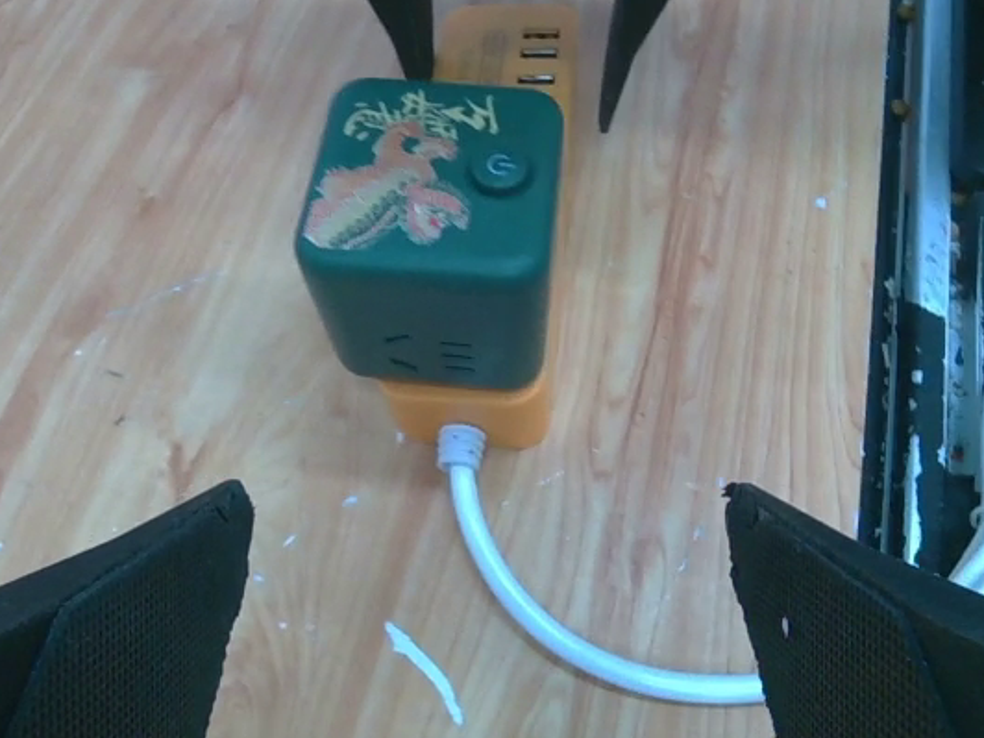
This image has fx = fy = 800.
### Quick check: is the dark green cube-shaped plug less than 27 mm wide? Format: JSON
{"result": false}

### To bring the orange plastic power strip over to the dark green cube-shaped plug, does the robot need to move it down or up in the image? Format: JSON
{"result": "down"}

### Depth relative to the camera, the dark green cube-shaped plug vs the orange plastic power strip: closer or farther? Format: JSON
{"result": "closer"}

